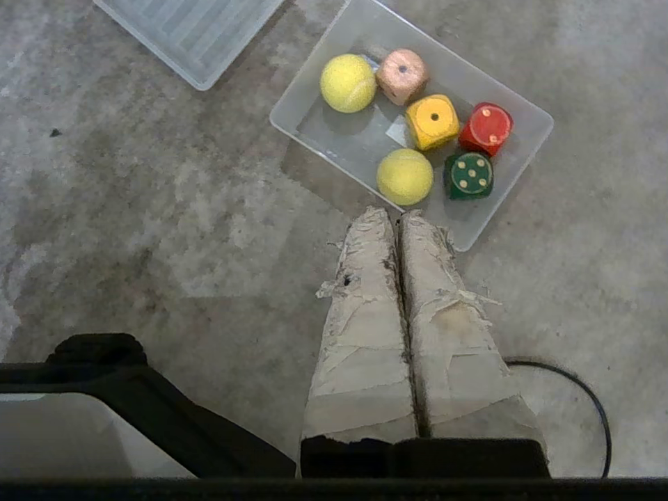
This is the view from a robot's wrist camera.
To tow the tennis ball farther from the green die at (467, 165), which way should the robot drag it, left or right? left
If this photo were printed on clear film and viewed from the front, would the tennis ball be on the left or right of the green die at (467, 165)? left
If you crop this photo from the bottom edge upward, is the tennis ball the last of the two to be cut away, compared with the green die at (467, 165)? yes
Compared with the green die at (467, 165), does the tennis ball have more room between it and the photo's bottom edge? yes
